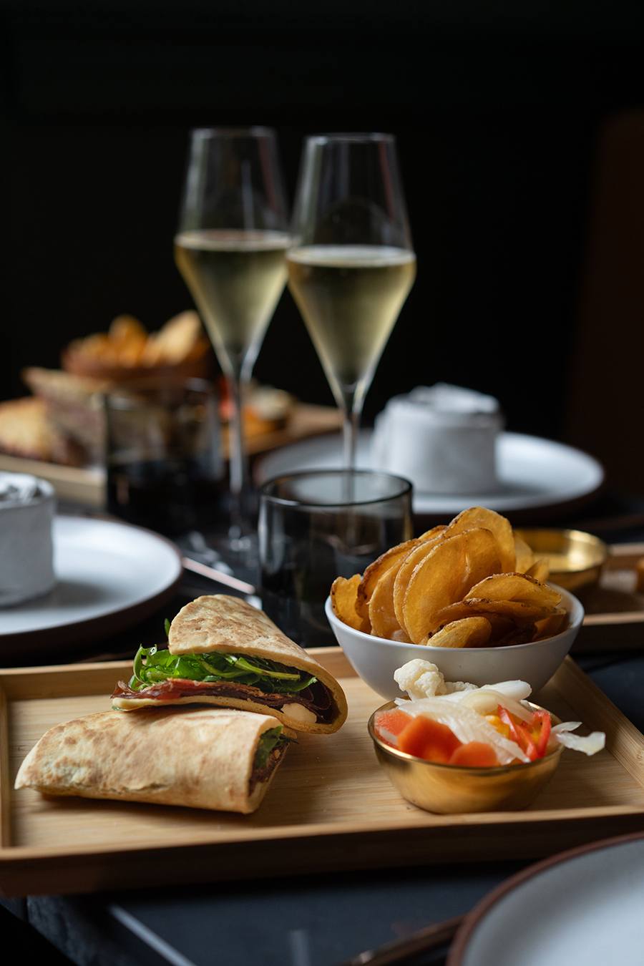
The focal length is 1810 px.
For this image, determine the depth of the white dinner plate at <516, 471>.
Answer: That's 1264 mm.
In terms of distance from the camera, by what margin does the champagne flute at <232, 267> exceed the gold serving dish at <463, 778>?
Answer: Just about 417 mm.
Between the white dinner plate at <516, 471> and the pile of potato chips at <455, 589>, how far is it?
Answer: The distance is about 460 mm.
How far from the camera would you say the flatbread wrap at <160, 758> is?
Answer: It's 735 mm away.
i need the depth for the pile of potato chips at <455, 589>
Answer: 814 mm.
